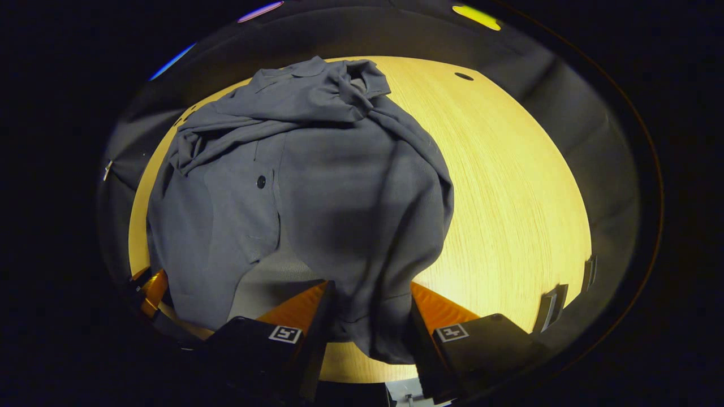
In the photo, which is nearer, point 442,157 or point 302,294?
point 302,294

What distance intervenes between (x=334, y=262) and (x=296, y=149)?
0.463ft

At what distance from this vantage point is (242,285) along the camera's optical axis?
0.129 meters

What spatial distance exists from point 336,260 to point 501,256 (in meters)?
0.160

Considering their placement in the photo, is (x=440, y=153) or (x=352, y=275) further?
(x=440, y=153)

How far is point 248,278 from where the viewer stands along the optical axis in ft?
0.433

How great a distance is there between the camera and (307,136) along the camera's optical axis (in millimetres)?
192

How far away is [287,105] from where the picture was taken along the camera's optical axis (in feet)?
0.557

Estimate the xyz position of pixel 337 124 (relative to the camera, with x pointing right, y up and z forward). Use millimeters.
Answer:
(-32, 116, 200)

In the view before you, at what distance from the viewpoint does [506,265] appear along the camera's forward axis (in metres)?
0.133

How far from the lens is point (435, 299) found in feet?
0.338

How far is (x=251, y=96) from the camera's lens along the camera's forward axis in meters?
0.264

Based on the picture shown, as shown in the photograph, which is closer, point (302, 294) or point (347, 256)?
point (302, 294)

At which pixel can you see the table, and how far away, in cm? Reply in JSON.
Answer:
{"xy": [509, 197], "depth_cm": 16.3}

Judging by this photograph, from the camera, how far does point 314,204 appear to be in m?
0.157

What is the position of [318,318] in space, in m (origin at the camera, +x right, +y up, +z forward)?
(-0.026, -0.072, 0.084)

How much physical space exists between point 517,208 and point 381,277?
0.179 metres

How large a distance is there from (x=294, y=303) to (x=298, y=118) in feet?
0.675
